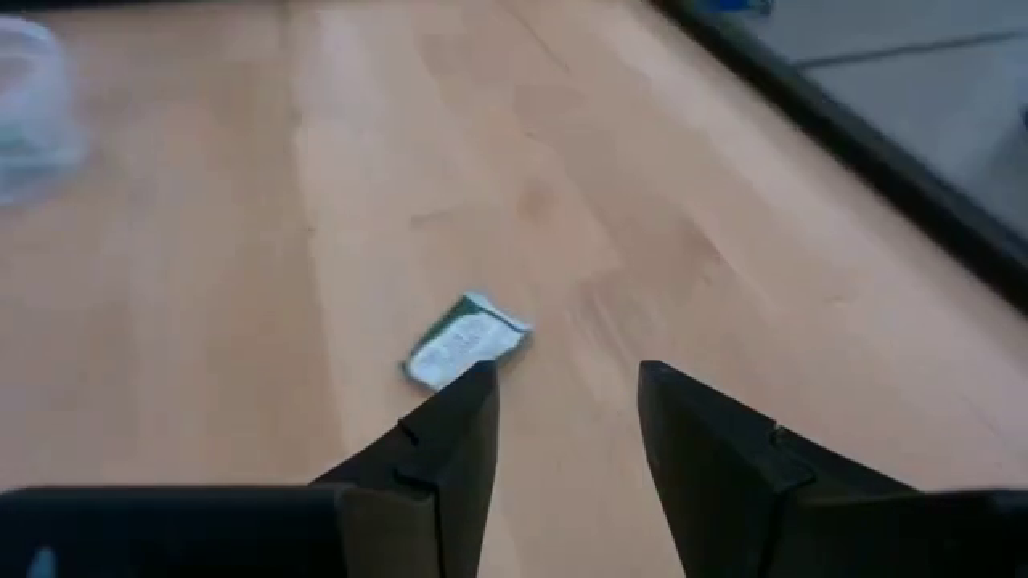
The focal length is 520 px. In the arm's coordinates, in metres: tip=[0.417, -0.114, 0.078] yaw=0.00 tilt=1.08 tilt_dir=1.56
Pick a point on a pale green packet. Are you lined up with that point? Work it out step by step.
Pale green packet: pixel (476, 334)
Going straight down, the gripper lands at: (544, 515)
Offset right in the picture ≈ -0.026 m
Offset up in the picture ≈ 0.070 m
Picture right, in the arm's axes = (cos(yaw), sin(yaw)) = (cos(0.00), sin(0.00)) = (1.000, 0.000)
Picture up, in the arm's axes = (-sin(yaw), cos(yaw)) = (0.000, 1.000)
Move = offset right × picture right + offset up × picture up = -0.026 × (1.000, 0.000) + 0.070 × (0.000, 1.000) = (-0.026, 0.070) m
Target = tip + move = (0.417, -0.114) + (-0.026, 0.070) = (0.391, -0.044) m
Distance to move = √((-0.026)² + 0.070²) = 0.075 m
Lined up (within 0.02 m)? 0.075 ≥ 0.02, so no
